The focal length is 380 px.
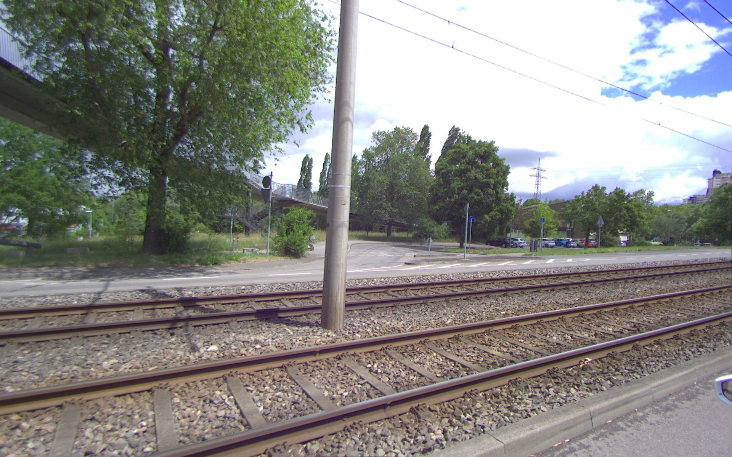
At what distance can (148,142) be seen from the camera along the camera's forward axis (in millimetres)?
15145

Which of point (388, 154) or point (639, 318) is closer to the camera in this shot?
point (639, 318)

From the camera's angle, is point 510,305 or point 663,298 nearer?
point 510,305

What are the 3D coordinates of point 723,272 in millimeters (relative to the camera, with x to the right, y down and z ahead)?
(13278, 1483, 14070)

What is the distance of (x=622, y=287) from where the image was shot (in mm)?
10246

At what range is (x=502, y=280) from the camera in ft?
36.7

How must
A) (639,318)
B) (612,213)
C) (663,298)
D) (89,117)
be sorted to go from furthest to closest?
(612,213) → (89,117) → (663,298) → (639,318)

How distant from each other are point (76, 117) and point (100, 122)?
1303 mm

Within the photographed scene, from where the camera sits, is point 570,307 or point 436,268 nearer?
point 570,307

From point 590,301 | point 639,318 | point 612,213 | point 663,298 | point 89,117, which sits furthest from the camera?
point 612,213

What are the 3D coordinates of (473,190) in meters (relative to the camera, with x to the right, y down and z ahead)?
(9.91, -3.74, 35.45)

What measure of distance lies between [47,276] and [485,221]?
33095mm

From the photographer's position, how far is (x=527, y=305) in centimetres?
753

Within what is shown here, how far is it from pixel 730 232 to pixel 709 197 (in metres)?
12.9

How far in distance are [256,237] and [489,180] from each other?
2148cm

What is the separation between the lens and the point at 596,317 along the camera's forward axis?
22.8ft

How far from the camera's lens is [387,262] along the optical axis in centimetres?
1705

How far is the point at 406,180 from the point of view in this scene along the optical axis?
154ft

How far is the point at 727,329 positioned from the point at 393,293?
17.2 ft

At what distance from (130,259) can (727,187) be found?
8091 centimetres

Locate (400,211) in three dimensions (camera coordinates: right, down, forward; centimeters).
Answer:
(397, -237, 4658)

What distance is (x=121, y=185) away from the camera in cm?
1516

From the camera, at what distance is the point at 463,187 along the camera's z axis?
35358 millimetres
